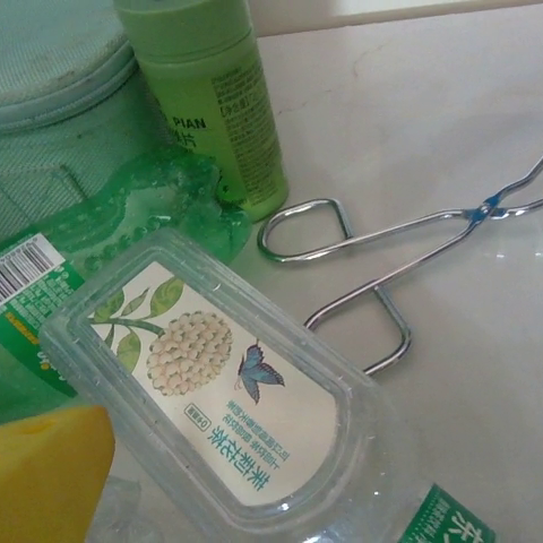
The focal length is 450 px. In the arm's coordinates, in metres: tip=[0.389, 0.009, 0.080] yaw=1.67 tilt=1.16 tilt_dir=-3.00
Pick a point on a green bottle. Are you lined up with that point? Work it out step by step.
Green bottle: at (212, 102)
Spot straight below the gripper: (338, 448)
Offset right in the picture ≈ -0.048 m
Offset up in the picture ≈ 0.133 m
Picture right, in the arm's axes = (cos(yaw), sin(yaw)) = (cos(1.67), sin(1.67)) = (-0.099, 0.995)
Picture up, in the arm's axes = (-sin(yaw), cos(yaw)) = (-0.995, -0.099)
Move = offset right × picture right + offset up × picture up = -0.048 × (-0.099, 0.995) + 0.133 × (-0.995, -0.099) = (-0.128, -0.061) m
Goal = tip + move = (0.389, 0.009) + (-0.128, -0.061) = (0.261, -0.052) m
Distance to move = √((-0.128)² + (-0.061)²) = 0.142 m
Lined up (within 0.02 m)? 0.142 ≥ 0.02, so no
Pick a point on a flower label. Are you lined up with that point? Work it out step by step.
Flower label: at (227, 385)
Spot straight below the gripper: (338, 448)
Offset right in the picture ≈ -0.028 m
Offset up in the picture ≈ 0.016 m
Picture right, in the arm's axes = (cos(yaw), sin(yaw)) = (cos(1.67), sin(1.67)) = (-0.099, 0.995)
Picture up, in the arm's axes = (-sin(yaw), cos(yaw)) = (-0.995, -0.099)
Move = offset right × picture right + offset up × picture up = -0.028 × (-0.099, 0.995) + 0.016 × (-0.995, -0.099) = (-0.013, -0.029) m
Goal = tip + move = (0.389, 0.009) + (-0.013, -0.029) = (0.376, -0.020) m
Distance to move = √((-0.013)² + (-0.029)²) = 0.032 m
Lined up (within 0.02 m)? 0.032 ≥ 0.02, so no
